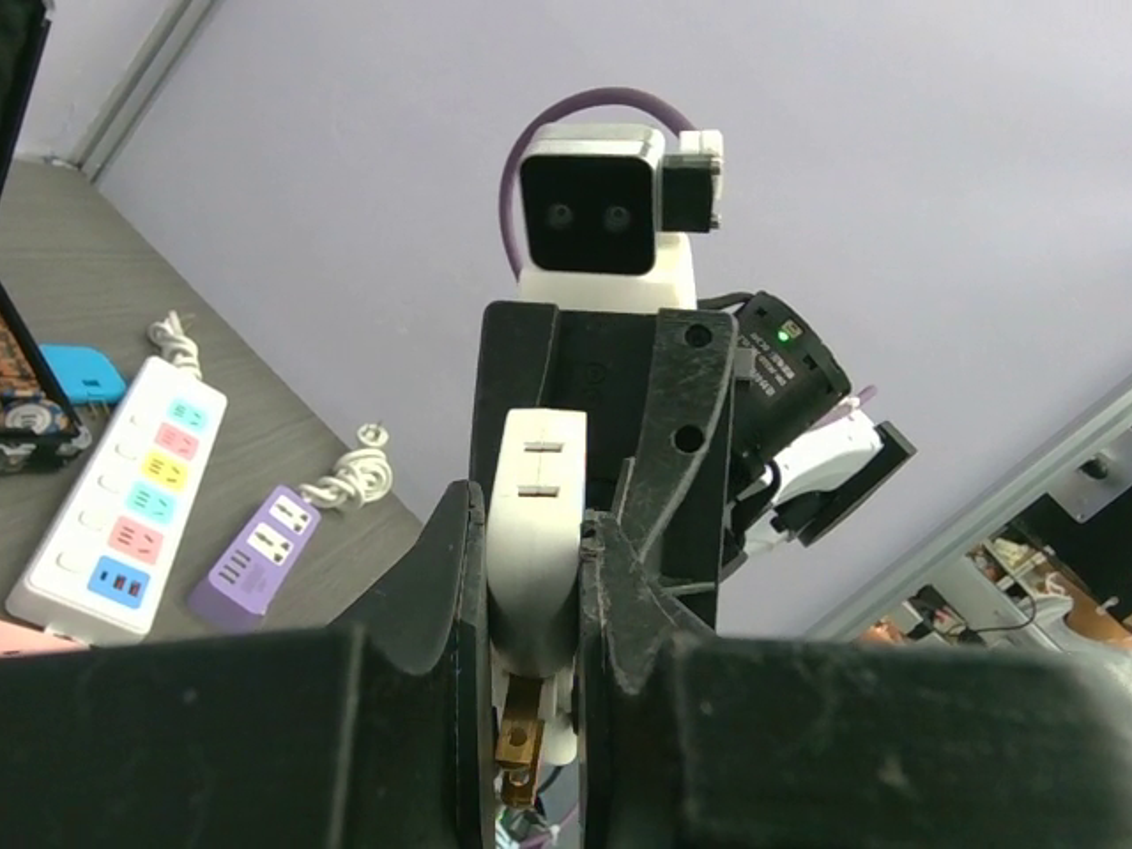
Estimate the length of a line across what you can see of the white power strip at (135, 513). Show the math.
Physical size ≈ 7.8 cm
Edge pixels: (79, 481), (180, 539)
Size in pixels = √((180 − 79)² + (539 − 481)²) = 116 px
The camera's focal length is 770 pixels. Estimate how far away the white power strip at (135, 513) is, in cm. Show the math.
Depth = focal length × physical size / size in pixels = 770 × 7.8 / 116 = 51.8 cm
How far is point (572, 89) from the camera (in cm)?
81.6
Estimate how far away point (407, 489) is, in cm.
95.1
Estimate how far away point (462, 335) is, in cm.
89.6
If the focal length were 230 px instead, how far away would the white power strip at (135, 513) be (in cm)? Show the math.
Depth = focal length × physical size / size in pixels = 230 × 7.8 / 116 = 15.5 cm
